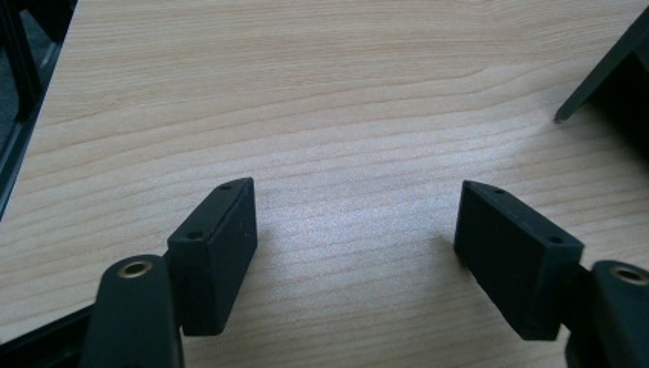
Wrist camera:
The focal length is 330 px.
The wooden table at [306, 92] sits 14.2 cm from the camera.
As for pixel [178, 72] and pixel [95, 161], the farther away is pixel [178, 72].
As the crow flies, pixel [533, 345] to the wooden table at [306, 92] is 11.7 cm.
The segment joining pixel [95, 161] and pixel [573, 134] has a length of 18.7 cm.
The distance from the camera to pixel [554, 290] is 6.3 cm.
The nearer to the camera, of pixel [533, 345] and pixel [573, 262], is pixel [573, 262].
